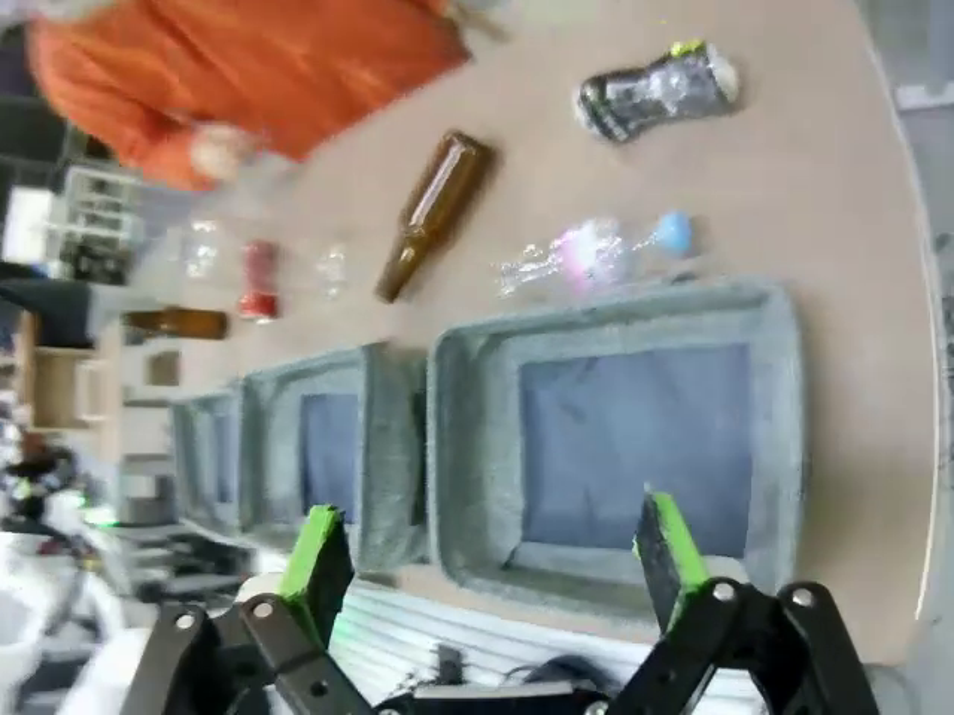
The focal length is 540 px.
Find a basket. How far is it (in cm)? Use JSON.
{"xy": [462, 449], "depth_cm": 47.4}
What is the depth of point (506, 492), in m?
0.484
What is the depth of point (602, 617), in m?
0.343
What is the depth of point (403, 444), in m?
0.501
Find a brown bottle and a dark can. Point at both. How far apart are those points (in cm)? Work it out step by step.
Brown bottle: pixel (434, 212), depth ≈ 52.5 cm
Dark can: pixel (656, 90), depth ≈ 37.2 cm
Gap in the image plane ≈ 19.5 cm
Depth gap = 52.5 - 37.2 = 15.3 cm
Straight-line distance = √(gap in the image plane² + depth gap²) = √(19.5² + 15.3²) = 24.8 cm
